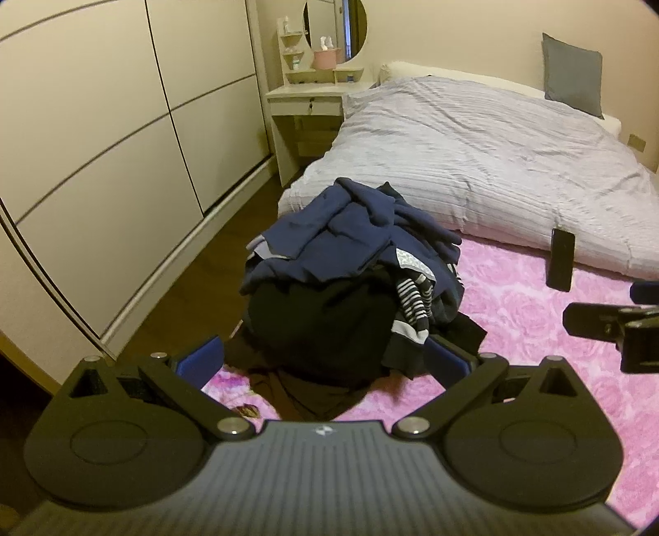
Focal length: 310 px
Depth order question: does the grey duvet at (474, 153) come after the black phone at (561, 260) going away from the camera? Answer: yes
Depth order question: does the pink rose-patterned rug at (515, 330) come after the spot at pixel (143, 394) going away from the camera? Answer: yes
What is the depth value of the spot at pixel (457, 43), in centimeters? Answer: 123.0 cm from the camera.
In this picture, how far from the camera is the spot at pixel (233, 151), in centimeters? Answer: It's about 172.1 cm away.
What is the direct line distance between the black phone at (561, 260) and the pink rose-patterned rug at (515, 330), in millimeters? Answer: ~261 mm
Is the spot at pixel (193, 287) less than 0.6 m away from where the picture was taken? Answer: no
